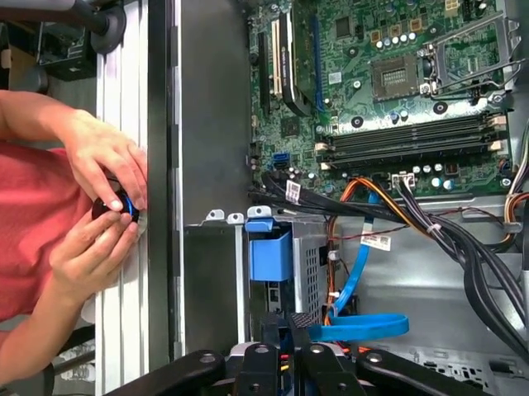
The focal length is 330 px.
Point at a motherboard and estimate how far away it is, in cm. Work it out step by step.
Pixel: (386, 91)
Endpoints: (252, 98), (507, 98)
Apparent size = 507 - 252 = 255 px
Physical size: about 24.9 cm
Depth = focal length * physical size / apparent size = 330 * 24.9 / 255 = 32.2 cm
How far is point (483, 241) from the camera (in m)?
0.288
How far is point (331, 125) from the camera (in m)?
0.343
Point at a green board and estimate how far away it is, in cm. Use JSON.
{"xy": [353, 57], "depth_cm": 33.8}
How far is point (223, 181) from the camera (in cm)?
31.0
